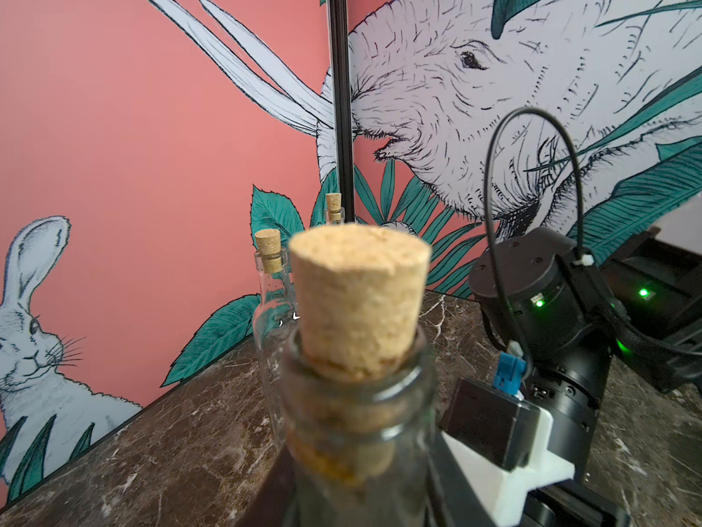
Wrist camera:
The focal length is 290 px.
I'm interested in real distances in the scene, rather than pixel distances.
1. Please determine how far apart the spot at (227, 251) and the spot at (617, 131) are. Answer in a sentence.
The distance of the spot at (227, 251) from the spot at (617, 131) is about 74.4 centimeters.
2. Please determine how far apart the spot at (109, 310) and the spot at (61, 326) are. Answer in a sentence.
The distance of the spot at (109, 310) from the spot at (61, 326) is about 5.1 centimeters.
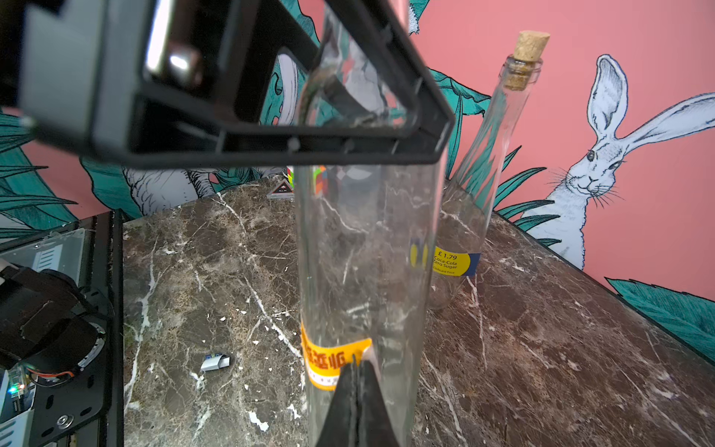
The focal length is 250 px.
3. Please determine how far apart the spot at (384, 24) and the spot at (119, 215) are. Answer in a sentence.
The distance of the spot at (384, 24) from the spot at (119, 215) is about 70.1 centimeters.
4. Please determine how far apart the spot at (535, 277) and the spot at (66, 168) are. Answer in a sentence.
The distance of the spot at (535, 277) from the spot at (66, 168) is about 88.4 centimeters.
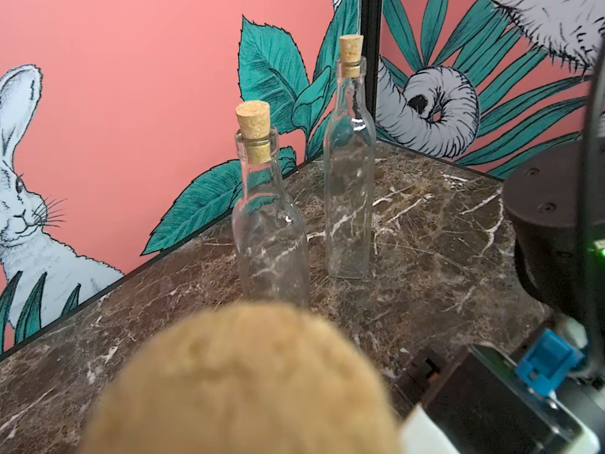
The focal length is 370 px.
5. Please determine how far apart the spot at (403, 235) and the spot at (396, 16) are. Answer in a sentence.
The distance of the spot at (403, 235) from the spot at (396, 16) is about 41.7 centimeters.
6. Please determine how far apart the spot at (20, 39) and the spot at (125, 70) are. Answer in a sentence.
The distance of the spot at (20, 39) from the spot at (125, 70) is about 11.3 centimeters.
